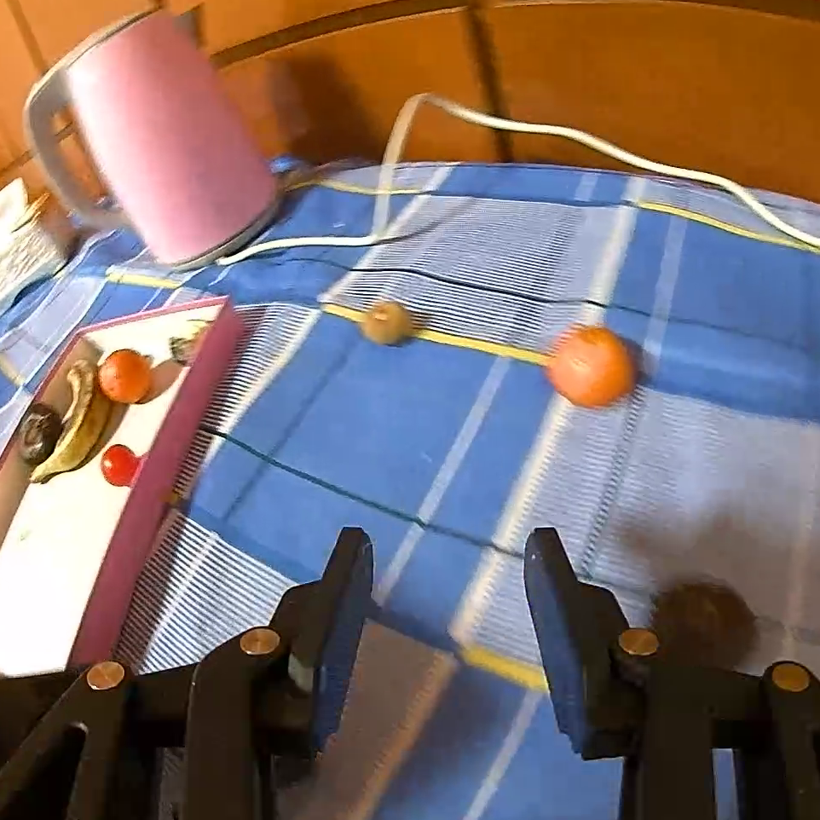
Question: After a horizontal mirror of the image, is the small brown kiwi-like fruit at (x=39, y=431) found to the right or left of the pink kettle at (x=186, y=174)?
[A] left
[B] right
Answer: [B]

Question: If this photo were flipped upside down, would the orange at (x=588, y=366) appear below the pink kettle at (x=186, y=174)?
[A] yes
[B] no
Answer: [B]

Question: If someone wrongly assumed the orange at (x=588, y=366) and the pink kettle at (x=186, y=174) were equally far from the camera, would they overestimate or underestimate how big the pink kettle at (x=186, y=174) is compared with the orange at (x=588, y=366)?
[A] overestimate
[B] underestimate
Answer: [B]

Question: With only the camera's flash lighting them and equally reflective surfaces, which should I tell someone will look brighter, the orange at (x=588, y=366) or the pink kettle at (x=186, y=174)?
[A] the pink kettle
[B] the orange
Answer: [B]

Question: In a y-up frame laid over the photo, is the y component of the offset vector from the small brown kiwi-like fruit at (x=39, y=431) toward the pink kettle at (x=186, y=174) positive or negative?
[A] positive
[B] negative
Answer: [A]

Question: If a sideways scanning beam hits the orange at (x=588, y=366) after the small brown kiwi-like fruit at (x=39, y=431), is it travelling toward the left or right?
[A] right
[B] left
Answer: [A]

